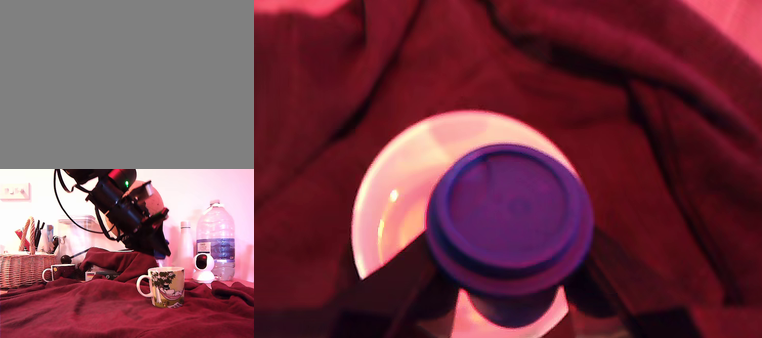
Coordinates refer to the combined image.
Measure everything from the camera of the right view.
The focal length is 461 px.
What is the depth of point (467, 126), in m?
0.178
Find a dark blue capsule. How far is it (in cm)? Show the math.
Position in the image: (509, 216)
Edge pixels: (443, 176), (568, 276)
Apparent size = √((568 - 443)² + (276 - 176)²) = 160 px
Real size ≈ 3.1 cm
Distance from the camera = focal length × real size / apparent size = 461 × 3.1 / 160 = 8.9 cm
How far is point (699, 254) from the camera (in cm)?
23.9
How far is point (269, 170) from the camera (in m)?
0.217
